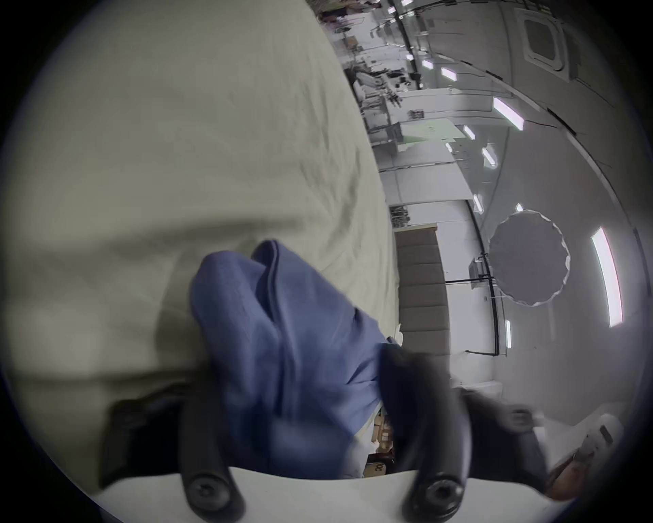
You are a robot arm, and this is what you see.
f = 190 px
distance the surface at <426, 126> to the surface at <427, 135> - 0.52 meters
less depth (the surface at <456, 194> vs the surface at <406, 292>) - the surface at <406, 292>
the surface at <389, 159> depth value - 3.48 meters
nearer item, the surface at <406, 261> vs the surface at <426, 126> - the surface at <406, 261>
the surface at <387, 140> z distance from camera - 3.27 meters
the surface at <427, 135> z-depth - 2.97 meters
